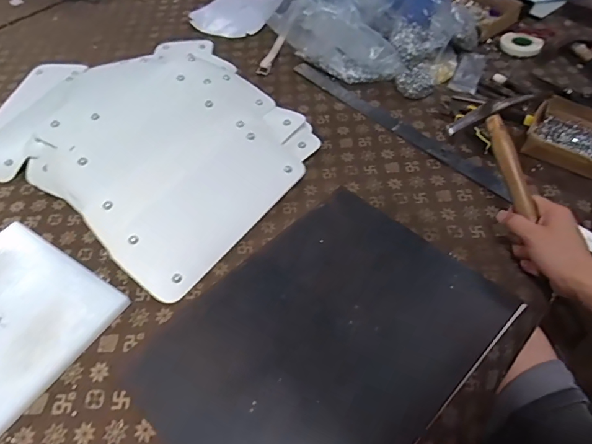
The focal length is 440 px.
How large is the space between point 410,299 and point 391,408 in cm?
13.4

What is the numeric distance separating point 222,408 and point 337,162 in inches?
16.04

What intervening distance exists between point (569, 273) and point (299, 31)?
1.952 ft

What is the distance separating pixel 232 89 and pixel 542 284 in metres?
0.551

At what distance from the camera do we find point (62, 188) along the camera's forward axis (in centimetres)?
64.4

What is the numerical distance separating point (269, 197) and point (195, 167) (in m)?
0.118

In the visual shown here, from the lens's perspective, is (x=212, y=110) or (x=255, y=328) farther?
(x=212, y=110)

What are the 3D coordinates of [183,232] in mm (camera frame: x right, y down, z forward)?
(-155, 14, 613)

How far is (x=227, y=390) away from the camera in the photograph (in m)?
0.496

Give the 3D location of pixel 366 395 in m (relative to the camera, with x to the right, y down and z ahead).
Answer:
(0.077, 0.189, 0.481)

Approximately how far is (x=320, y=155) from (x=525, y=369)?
0.432 m

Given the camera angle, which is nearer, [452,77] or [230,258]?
[230,258]

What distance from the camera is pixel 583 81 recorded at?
32.82 inches

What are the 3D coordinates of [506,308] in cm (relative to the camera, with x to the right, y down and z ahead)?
(25.5, 10.5, 53.7)

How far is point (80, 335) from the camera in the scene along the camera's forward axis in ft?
1.720

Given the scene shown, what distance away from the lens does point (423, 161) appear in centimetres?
71.2

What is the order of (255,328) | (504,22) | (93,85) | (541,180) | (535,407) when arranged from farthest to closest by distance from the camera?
(504,22) > (93,85) > (541,180) > (535,407) > (255,328)

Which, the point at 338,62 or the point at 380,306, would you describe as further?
the point at 338,62

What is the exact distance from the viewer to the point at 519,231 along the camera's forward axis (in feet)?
1.797

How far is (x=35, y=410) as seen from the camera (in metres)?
0.491

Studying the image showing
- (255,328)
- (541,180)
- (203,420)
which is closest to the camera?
(203,420)

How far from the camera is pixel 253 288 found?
57.7 centimetres

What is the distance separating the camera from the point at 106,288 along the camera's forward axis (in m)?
0.563
